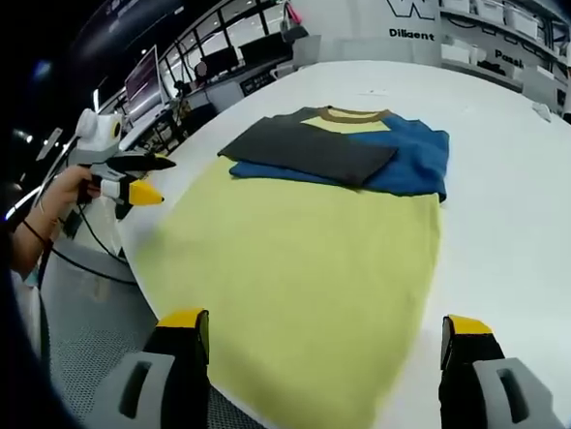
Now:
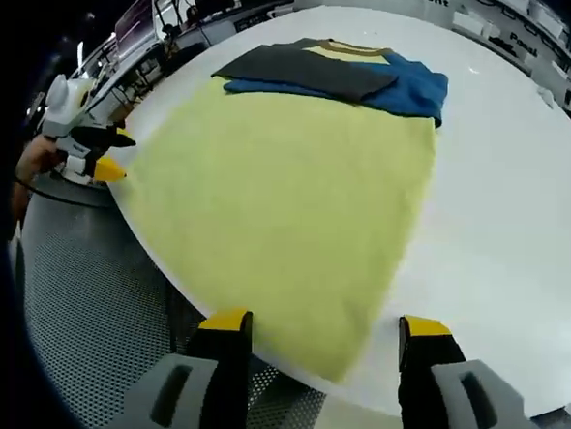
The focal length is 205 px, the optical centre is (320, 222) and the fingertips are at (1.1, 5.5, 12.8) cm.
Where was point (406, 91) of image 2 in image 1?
[408, 162]
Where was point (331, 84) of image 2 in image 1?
[332, 168]
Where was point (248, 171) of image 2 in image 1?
[257, 271]
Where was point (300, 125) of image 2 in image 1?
[304, 219]
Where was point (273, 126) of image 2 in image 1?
[279, 221]
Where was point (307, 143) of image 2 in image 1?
[312, 241]
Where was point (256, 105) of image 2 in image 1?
[262, 193]
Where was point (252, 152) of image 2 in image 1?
[260, 250]
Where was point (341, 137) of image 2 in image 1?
[344, 231]
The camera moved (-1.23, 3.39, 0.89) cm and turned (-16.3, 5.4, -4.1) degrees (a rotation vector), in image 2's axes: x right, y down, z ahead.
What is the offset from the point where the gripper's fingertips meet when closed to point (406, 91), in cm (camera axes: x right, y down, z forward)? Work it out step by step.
Match in image 1: (408, 162)
Lens distortion: too large to triangulate
Depth ≈ 19.5 cm
Right of the camera ≈ 10.5 cm
Down from the camera ≈ -16.0 cm
From the fingertips = (right, down, depth) - fingertips = (10.5, -16.0, 19.5) - (1.1, 5.5, 12.8) = (9.4, -21.5, 6.7) cm
Would the fingertips close on that exact spot? no
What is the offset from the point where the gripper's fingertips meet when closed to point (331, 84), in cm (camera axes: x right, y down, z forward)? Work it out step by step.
Match in image 1: (332, 168)
Lens distortion: too large to triangulate
Depth ≈ 20.1 cm
Right of the camera ≈ 1.3 cm
Down from the camera ≈ -16.3 cm
From the fingertips = (right, down, depth) - fingertips = (1.3, -16.3, 20.1) - (1.1, 5.5, 12.8) = (0.2, -21.8, 7.3) cm
Would the fingertips close on that exact spot? no
